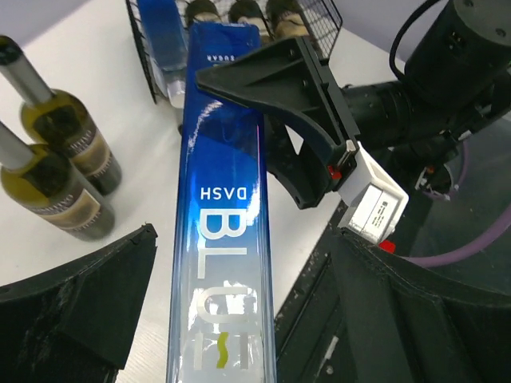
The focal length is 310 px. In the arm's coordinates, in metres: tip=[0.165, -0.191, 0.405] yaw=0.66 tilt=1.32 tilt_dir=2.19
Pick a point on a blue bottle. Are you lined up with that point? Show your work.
Blue bottle: at (219, 199)
Going straight down, the gripper lands at: (238, 257)
Error right in the image ≈ -0.013 m
Error up in the image ≈ 0.037 m
Image right, in the arm's axes = (cos(yaw), sin(yaw)) = (cos(0.66), sin(0.66)) = (0.790, 0.613)
Image up, in the arm's axes = (-sin(yaw), cos(yaw)) = (-0.613, 0.790)
Move = error right × image right + error up × image up = -0.013 × (0.790, 0.613) + 0.037 × (-0.613, 0.790) = (-0.033, 0.021) m
Goal = tip + move = (0.165, -0.191) + (-0.033, 0.021) = (0.132, -0.170) m
Distance to move = √((-0.033)² + 0.021²) = 0.039 m
Lined up (within 0.02 m)? 0.039 ≥ 0.02, so no
